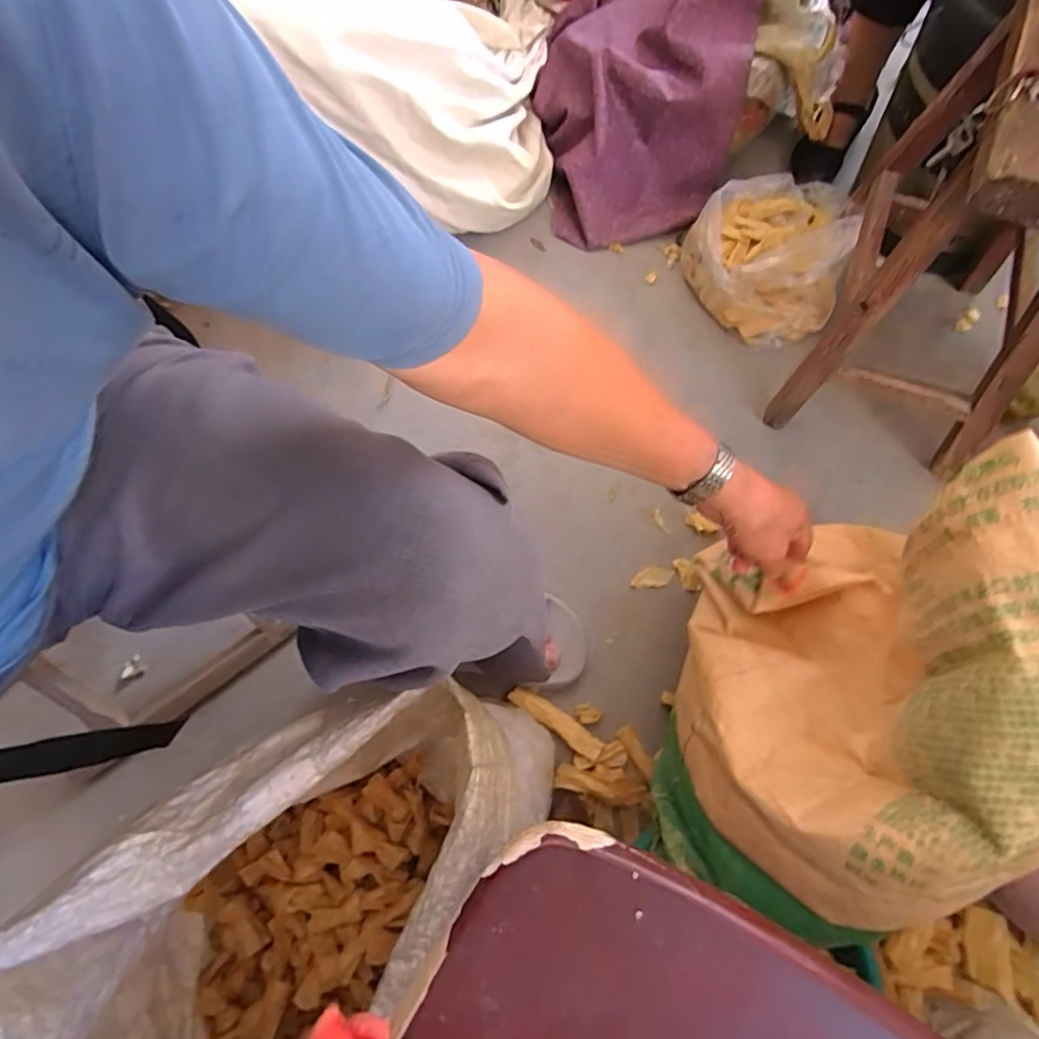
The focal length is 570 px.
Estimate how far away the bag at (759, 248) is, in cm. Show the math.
Edges: (681, 243), (856, 243)
Actual size ≈ 26.4 cm
Apparent size = 856 − 681 = 175 px
Distance from the camera = focal length × actual size ÷ apparent size = 570 × 26.4 ÷ 175 = 86.0 cm
